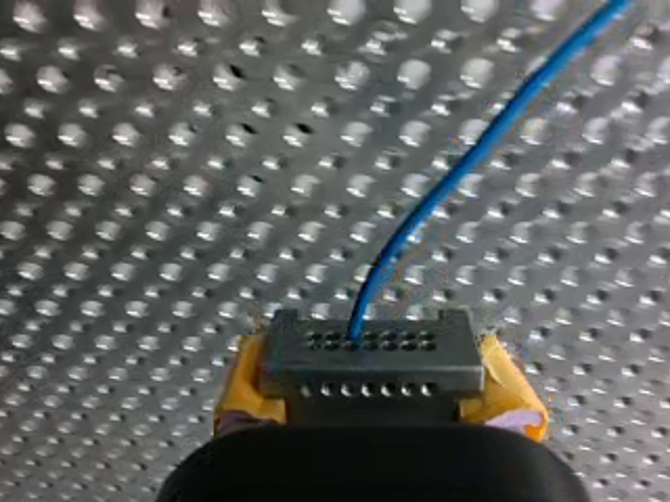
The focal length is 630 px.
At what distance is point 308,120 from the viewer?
0.218m

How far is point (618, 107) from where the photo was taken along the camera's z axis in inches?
8.01

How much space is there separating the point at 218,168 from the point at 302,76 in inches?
1.84

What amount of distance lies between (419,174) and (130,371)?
0.170 m

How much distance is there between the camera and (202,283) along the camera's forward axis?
10.44 inches

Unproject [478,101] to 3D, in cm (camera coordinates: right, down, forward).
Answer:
(4.7, -4.9, 20.7)

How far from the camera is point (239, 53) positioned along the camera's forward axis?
0.207 metres

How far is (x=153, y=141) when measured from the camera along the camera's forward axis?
22.9cm

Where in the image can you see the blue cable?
(478, 157)

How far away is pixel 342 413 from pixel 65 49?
162 millimetres

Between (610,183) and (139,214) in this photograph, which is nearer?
(610,183)

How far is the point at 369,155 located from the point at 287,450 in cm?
15.6

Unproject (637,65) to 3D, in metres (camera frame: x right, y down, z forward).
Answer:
(0.094, -0.058, 0.195)

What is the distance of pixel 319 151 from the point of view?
224 millimetres

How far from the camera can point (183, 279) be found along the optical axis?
0.265 m

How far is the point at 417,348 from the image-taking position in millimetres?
119

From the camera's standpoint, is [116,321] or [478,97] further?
[116,321]

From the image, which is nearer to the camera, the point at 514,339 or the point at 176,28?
the point at 176,28
